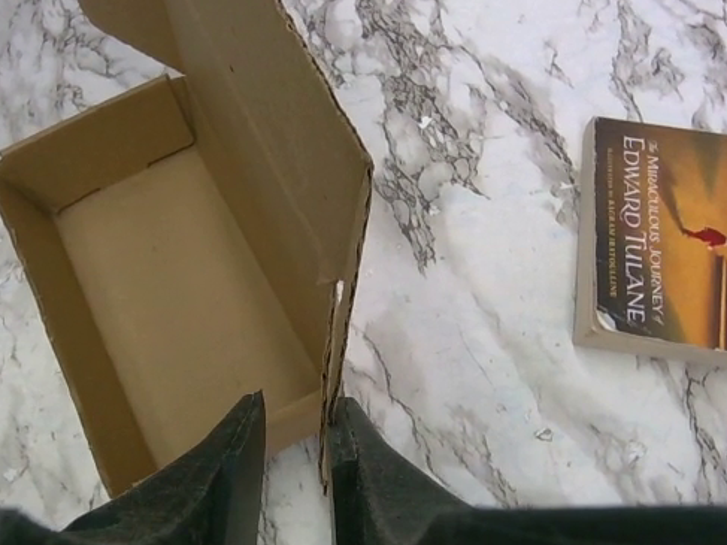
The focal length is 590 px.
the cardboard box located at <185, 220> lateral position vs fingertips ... Left by 6.4cm.
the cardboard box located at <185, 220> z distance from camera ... 31.7cm.
